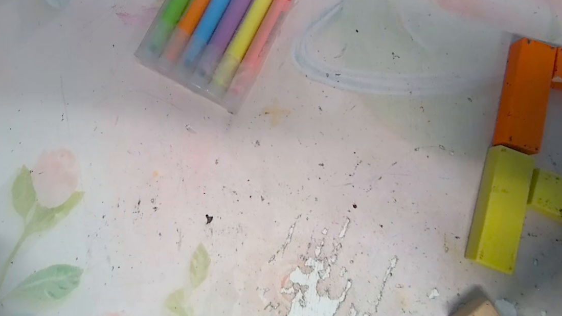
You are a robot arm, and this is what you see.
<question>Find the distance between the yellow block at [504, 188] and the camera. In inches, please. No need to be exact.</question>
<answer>11 in</answer>
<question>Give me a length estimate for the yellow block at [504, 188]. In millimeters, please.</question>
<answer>90 mm</answer>
